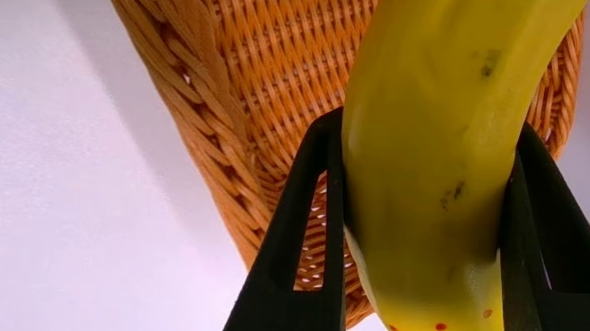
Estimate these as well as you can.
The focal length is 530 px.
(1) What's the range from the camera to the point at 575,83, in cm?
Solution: Approximately 26.2 cm.
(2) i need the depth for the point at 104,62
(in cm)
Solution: It's 22.9 cm away.
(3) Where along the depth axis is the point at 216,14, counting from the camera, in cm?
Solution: About 23.1 cm from the camera.
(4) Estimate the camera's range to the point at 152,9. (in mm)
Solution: It's 139 mm away.
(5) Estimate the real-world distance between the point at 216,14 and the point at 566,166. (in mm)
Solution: About 244 mm.
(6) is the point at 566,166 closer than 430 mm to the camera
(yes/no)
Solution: yes
